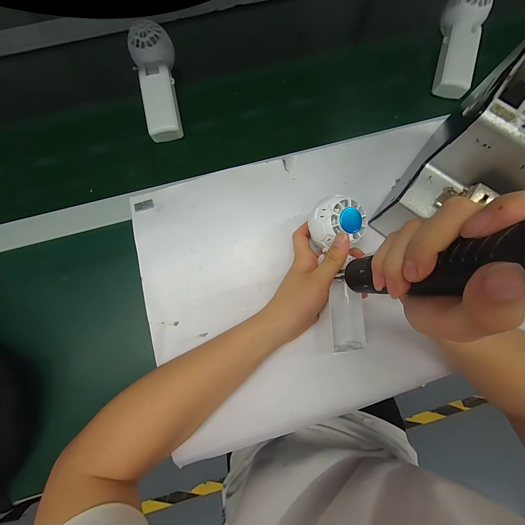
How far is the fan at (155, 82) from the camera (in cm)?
35.1
